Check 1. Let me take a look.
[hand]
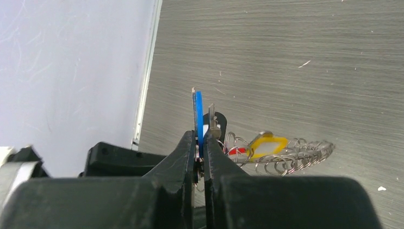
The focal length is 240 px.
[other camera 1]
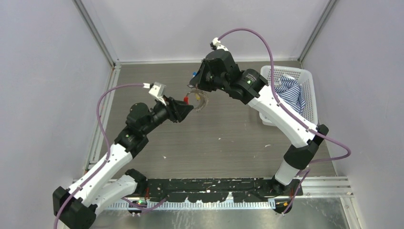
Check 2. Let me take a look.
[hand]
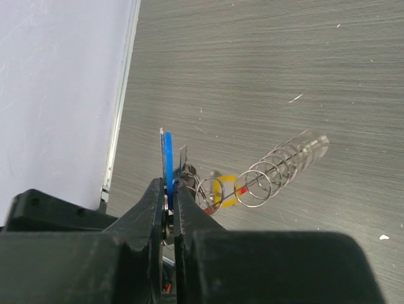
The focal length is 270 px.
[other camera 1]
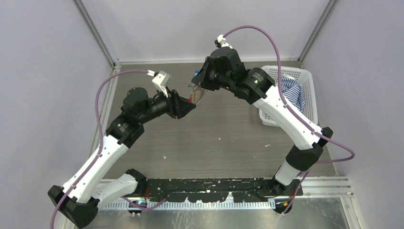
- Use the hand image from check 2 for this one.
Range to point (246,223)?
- It's roughly 51 cm from the lens.
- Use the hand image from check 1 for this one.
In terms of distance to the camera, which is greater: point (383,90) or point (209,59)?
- Point (209,59) is further.
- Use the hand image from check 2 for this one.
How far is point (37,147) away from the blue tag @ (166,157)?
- They're about 62 cm apart.
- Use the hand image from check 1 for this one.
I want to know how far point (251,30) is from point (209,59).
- 12 cm
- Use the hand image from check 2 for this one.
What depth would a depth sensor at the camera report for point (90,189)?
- It's 77 cm away.
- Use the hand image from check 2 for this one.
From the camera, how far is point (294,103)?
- That's 48 cm.
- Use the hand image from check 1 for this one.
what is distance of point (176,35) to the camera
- 63 cm from the camera.
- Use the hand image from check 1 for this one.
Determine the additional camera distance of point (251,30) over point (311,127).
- Point (251,30) is farther by 7 cm.
